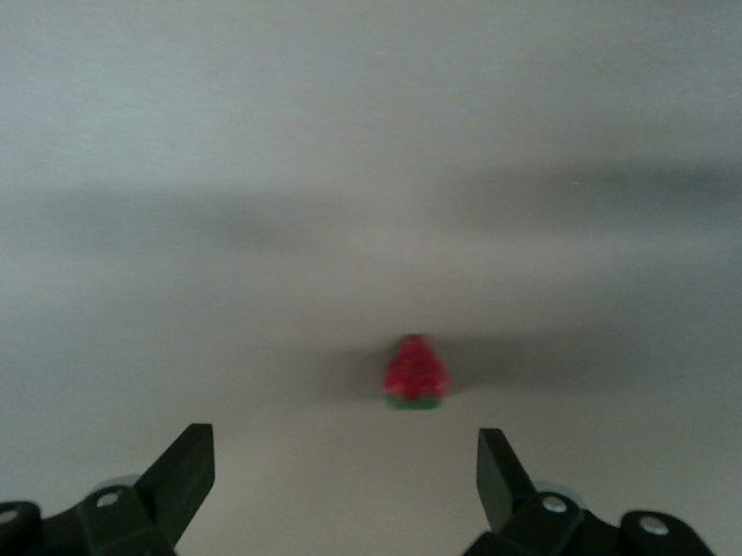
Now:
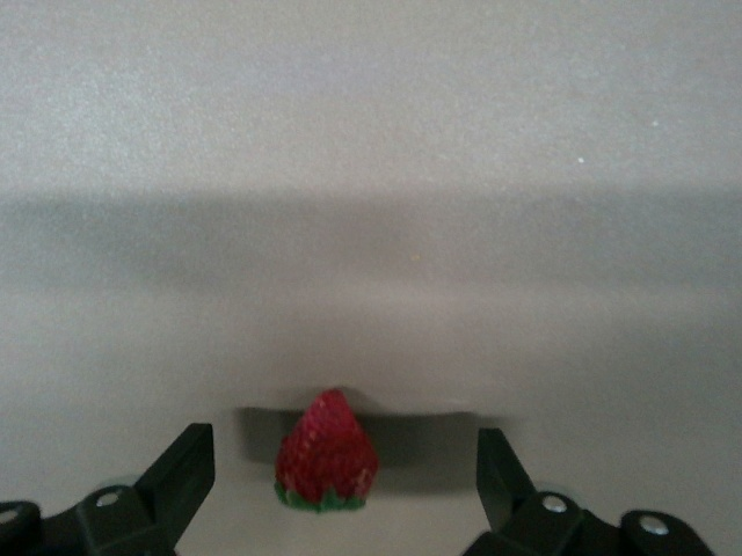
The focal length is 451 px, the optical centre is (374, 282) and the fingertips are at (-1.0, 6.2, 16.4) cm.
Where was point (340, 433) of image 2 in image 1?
[423, 362]
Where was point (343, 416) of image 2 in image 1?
[425, 350]
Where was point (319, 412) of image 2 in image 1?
[407, 350]
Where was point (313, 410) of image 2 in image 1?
[402, 348]
